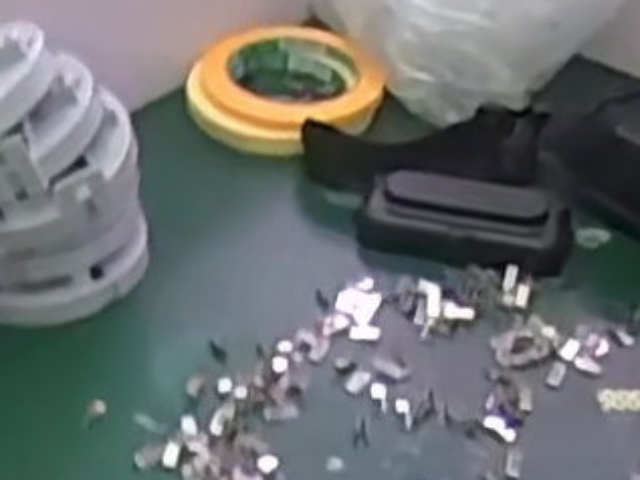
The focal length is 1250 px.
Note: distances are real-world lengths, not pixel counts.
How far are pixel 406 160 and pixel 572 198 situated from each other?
9.5 cm

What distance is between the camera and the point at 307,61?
775 mm

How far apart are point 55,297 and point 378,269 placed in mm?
159

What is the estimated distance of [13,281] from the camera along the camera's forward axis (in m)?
0.580

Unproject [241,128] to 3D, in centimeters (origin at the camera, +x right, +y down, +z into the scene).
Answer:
(-4.4, -6.3, 71.0)

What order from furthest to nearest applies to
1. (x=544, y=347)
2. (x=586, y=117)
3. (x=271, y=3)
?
(x=271, y=3) → (x=586, y=117) → (x=544, y=347)

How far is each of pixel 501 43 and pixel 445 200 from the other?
4.43 inches

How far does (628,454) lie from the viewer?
0.533 meters

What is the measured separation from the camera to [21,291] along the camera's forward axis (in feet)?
1.911

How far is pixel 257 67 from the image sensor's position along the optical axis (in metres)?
0.778

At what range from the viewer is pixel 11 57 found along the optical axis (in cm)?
54.9

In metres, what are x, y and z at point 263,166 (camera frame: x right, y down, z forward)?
(-0.032, -0.041, 0.706)

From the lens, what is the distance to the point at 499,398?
0.557 metres

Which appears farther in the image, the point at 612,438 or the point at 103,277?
the point at 103,277

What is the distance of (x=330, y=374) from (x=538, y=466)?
0.342ft

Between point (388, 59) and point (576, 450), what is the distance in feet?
0.901

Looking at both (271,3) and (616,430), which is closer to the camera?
(616,430)

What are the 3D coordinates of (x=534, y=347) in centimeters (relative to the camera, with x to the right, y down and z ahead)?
(10.1, 5.1, 58.6)

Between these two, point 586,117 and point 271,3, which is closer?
point 586,117

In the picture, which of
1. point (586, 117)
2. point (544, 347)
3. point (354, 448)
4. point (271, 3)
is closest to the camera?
point (354, 448)

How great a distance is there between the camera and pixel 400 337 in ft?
1.930

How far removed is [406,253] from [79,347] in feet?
0.558

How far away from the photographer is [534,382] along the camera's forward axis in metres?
0.569
